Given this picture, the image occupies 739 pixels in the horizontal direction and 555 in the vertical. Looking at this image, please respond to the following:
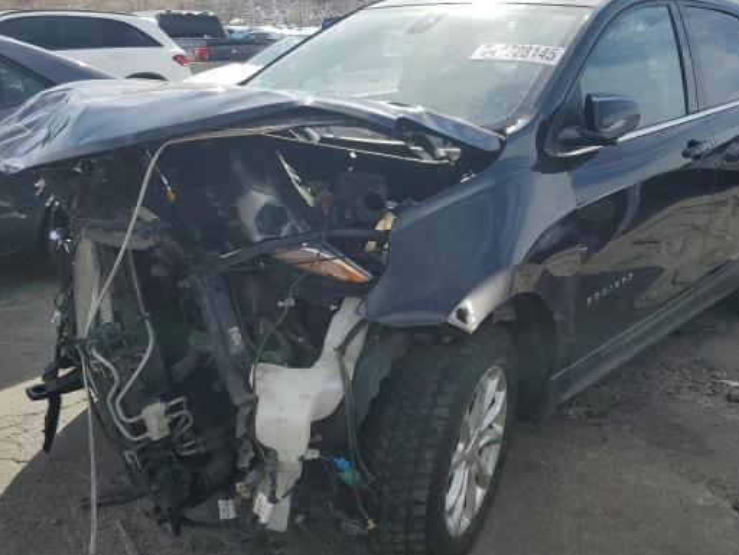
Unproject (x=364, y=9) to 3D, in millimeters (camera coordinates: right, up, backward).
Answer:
(-27, 1448, -4016)

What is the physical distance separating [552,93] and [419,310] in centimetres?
111

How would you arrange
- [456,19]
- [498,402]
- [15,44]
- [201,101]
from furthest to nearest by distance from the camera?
[15,44] → [456,19] → [498,402] → [201,101]

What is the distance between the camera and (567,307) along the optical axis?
109 inches

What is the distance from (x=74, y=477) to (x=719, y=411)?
9.97ft

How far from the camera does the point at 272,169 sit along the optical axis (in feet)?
8.07

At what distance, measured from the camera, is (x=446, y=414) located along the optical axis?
2.29 m

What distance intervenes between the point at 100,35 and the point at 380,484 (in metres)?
9.96

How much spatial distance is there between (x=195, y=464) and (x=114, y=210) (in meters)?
0.85

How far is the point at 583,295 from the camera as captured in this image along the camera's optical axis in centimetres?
285

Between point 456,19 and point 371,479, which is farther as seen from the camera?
point 456,19

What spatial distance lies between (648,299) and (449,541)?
1.54 m

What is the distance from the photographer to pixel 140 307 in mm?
2380

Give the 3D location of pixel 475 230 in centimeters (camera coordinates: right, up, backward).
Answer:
(33, 15, -232)

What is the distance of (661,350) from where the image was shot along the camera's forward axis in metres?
4.46

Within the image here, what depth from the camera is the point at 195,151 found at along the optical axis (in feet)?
7.88

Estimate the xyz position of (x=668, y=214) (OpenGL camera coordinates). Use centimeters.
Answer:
(133, 28, -329)

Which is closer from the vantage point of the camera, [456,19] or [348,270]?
[348,270]

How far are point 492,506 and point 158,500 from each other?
4.36 feet

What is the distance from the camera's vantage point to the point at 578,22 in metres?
3.02

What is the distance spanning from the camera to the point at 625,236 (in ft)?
9.90

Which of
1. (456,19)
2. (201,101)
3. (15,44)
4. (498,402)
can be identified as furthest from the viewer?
(15,44)
